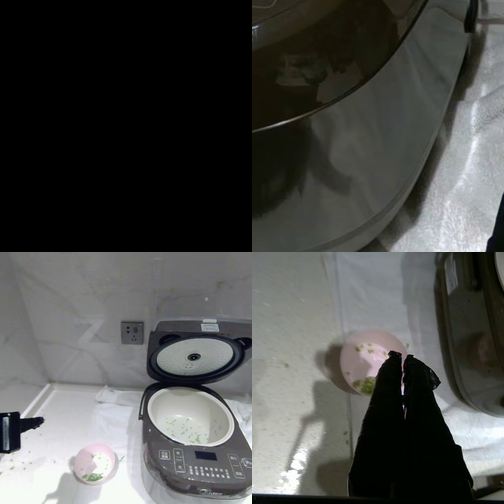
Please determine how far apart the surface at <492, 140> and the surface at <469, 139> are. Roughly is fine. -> 18 mm
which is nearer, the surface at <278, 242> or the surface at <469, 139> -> the surface at <278, 242>
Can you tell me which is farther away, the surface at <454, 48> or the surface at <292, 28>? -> the surface at <454, 48>
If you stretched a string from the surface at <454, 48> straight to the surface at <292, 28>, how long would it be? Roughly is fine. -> 186 mm
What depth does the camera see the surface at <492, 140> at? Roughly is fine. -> 409 mm
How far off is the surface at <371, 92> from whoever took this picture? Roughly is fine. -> 266 mm
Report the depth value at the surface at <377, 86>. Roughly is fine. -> 268 mm
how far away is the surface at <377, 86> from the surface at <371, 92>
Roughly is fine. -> 5 mm
